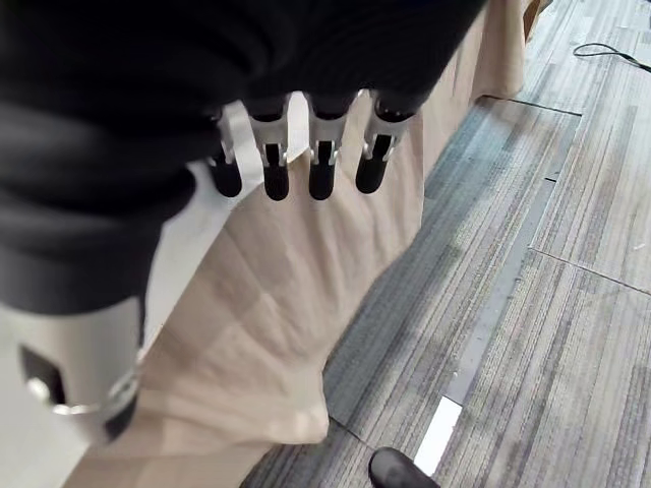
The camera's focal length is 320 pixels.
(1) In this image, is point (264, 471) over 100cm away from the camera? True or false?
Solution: False.
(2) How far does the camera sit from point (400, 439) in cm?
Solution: About 51.7cm.
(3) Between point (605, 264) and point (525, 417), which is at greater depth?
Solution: Point (605, 264) is further.
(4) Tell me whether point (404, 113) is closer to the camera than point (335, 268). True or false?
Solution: True.
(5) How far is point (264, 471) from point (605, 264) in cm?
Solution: 72.7cm
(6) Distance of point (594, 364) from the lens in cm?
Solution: Its depth is about 53.0cm.
